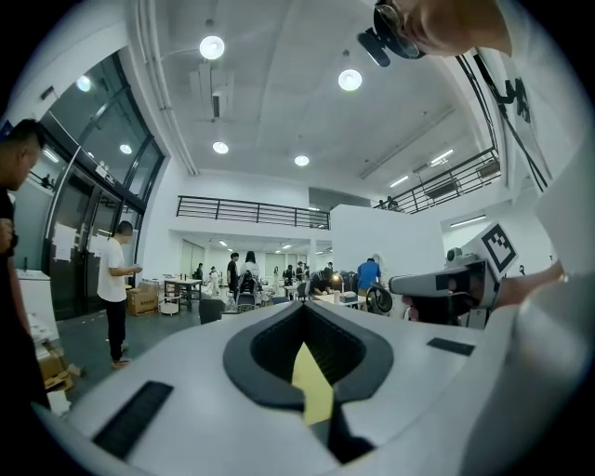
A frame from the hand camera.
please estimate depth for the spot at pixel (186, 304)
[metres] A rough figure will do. 3.0
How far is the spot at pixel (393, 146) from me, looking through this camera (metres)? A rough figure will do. 4.5
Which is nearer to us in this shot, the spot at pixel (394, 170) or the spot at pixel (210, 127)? spot at pixel (210, 127)
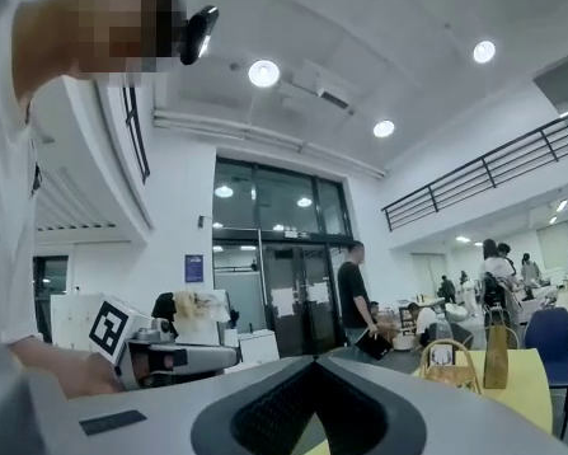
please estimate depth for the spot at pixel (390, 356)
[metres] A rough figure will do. 2.5
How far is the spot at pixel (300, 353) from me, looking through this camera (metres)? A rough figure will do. 3.2
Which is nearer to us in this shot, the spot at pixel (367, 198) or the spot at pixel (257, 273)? spot at pixel (257, 273)
